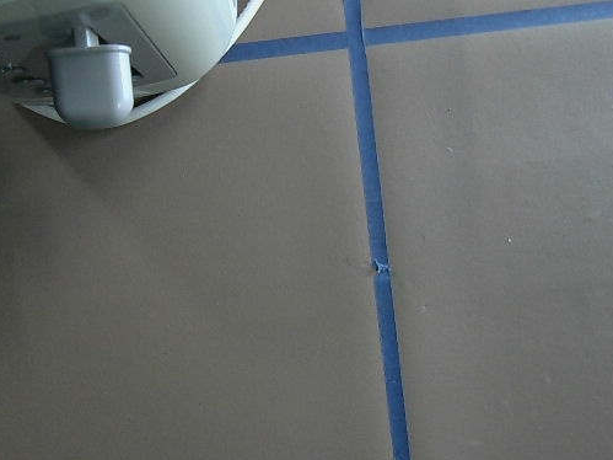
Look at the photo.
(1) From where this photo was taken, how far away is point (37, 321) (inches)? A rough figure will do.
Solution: 13 in
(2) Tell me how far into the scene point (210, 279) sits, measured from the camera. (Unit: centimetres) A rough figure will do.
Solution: 34 cm
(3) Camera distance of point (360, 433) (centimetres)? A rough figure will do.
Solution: 34 cm
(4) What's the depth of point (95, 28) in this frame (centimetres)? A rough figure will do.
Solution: 19 cm
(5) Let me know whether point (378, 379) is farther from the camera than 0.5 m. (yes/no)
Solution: No
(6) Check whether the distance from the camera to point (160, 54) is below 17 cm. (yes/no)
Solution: No
